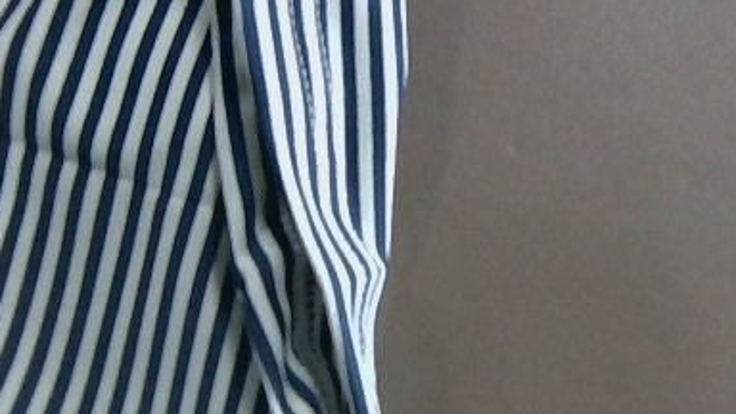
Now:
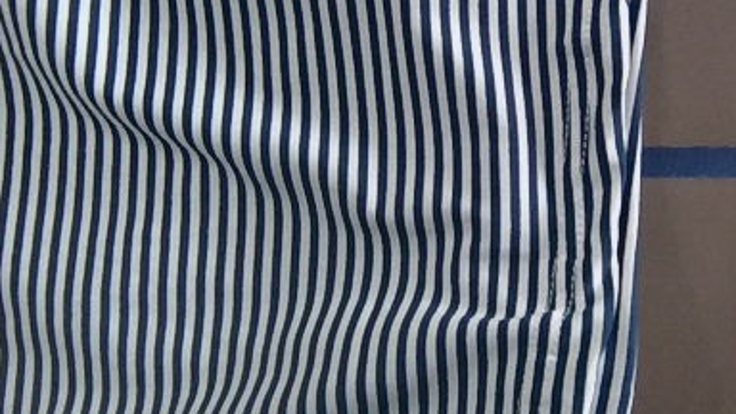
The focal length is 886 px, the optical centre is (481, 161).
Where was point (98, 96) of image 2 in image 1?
out of view
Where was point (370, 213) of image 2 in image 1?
out of view
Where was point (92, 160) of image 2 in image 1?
out of view
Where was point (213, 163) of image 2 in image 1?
out of view
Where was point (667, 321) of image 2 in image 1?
out of view
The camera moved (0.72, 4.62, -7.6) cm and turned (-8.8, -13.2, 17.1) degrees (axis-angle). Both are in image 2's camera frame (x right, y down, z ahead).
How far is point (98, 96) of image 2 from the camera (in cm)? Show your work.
In image 1: out of view, so can't triangulate
Estimated depth ≈ 29.1 cm
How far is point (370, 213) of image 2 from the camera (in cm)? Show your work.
In image 1: out of view, so can't triangulate
Estimated depth ≈ 28.0 cm
